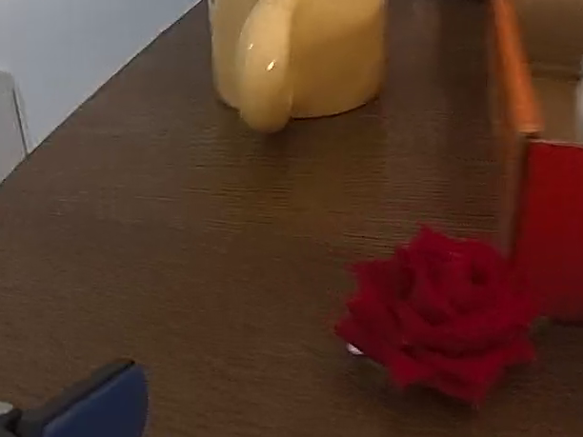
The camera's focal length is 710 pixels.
Query: Ranking the objects by how close they appear to the image's bottom edge, closest first, does the yellow mug rank above the red rose @ (x=439, y=312)?
Result: no
Query: Ranking the objects by how close they appear to the image's bottom edge, closest first, does the red rose @ (x=439, y=312) rank above the yellow mug?
Result: yes
Query: A point further along the ray from the yellow mug past the red rose @ (x=439, y=312) lies on which side of the red rose @ (x=439, y=312), left or right?
Result: right
Query: Relative to the red rose @ (x=439, y=312), is steering to the right a move toward or away from it?
Result: toward
